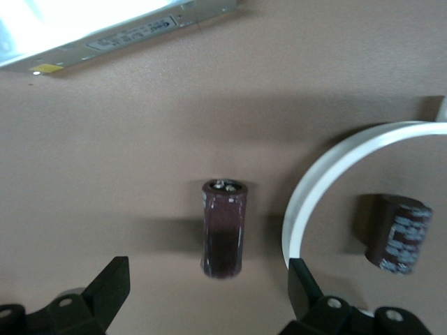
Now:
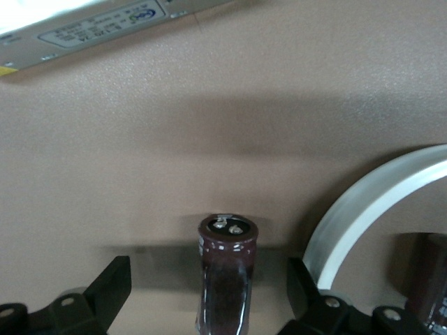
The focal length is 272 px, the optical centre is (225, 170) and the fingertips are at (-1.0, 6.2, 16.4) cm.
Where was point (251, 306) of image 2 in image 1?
[243, 253]
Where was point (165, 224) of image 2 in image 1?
[176, 189]
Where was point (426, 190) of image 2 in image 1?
[380, 158]
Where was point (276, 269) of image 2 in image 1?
[262, 224]
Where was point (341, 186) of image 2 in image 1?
[313, 155]
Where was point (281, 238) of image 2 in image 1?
[266, 198]
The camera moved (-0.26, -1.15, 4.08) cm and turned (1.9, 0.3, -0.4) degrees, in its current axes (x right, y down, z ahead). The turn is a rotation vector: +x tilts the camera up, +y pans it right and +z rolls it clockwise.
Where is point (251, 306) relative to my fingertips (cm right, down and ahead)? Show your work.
Match in image 1: (243, 253)
Lens distortion: small
With the camera's turn undone = (243, 253) rotated by (-1.9, -0.3, 0.4) degrees = (241, 263)
Shift in y = 263 - 306 = -43 px
Pixels from centre = 263 - 170 = 93 px
Depth = (focal length * move down - pixels from centre * move ahead) / shift = (272 * (-1.15) - 93 * 4.08) / (-43) = (-312.8 - 379.44) / (-43) = -692.24 / (-43) = 16.1 cm
Right of the camera ~ 1.5 cm
Down from the camera ~ 8.2 cm
Offset = (right, down, depth) - fingertips = (1.5, 8.2, 16.1) - (-1.0, 6.2, 16.4) = (2.5, 2.0, -0.3) cm
Between the fingers? no
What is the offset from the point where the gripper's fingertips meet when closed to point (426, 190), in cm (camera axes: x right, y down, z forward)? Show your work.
Match in image 1: (380, 158)
Lens distortion: small
With the camera's turn undone = (380, 158) rotated by (-1.9, -0.3, 0.4) degrees = (378, 168)
Shift in x = 378 - 426 = -48 px
Pixels from centre = 378 - 225 = 153 px
Depth = (focal length * move right - pixels from centre * move ahead) / shift = (272 * (-0.26) - 153 * 4.08) / (-48) = (-70.72 - 624.24) / (-48) = -694.96 / (-48) = 14.5 cm
Right of the camera = (x - centre x) * depth / focal length = (426 - 225) * 14.5 / 272 = 10.7 cm
Down from the camera = (y - centre y) * depth / focal length = (190 - 170) * 14.5 / 272 = 1.1 cm
Offset = (right, down, depth) - fingertips = (10.7, 1.1, 14.5) - (-1.0, 6.2, 16.4) = (11.7, -5.1, -1.9) cm
Between the fingers? no
